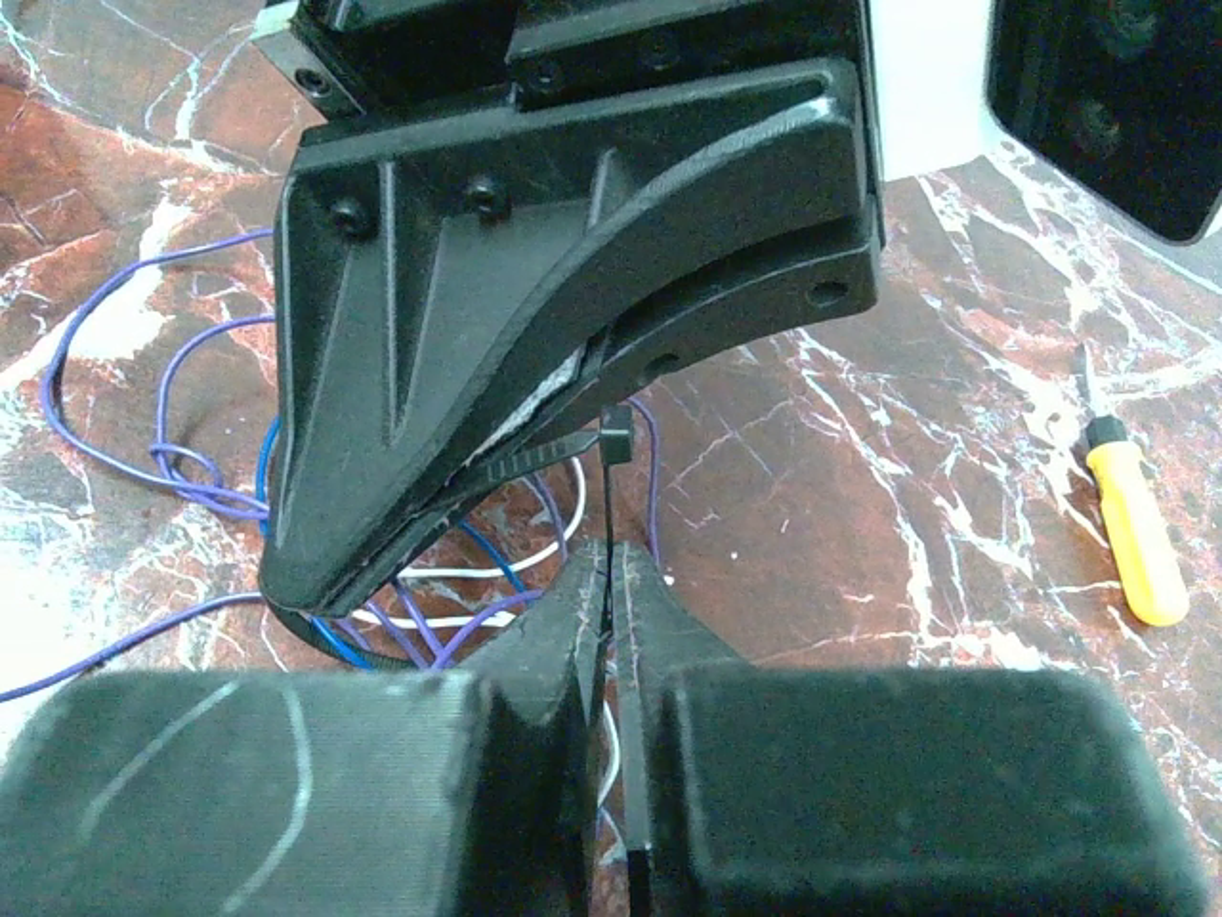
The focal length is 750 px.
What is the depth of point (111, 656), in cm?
16.3
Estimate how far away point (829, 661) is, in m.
0.22
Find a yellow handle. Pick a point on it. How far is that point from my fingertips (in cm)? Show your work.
Where the fingertips would meet: pixel (587, 555), depth: about 14.9 cm
Yellow handle: pixel (1152, 581), depth: about 26.4 cm
Forward = object depth - fingertip depth = 26.4 - 14.9 = 11.5 cm
Right of the fingertips: about 19.7 cm
Down from the fingertips: about 2.4 cm
Straight-line distance = sqrt(forward^2 + right^2 + down^2) = sqrt(11.5^2 + 19.7^2 + 2.4^2) = 22.9 cm
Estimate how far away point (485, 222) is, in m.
0.13
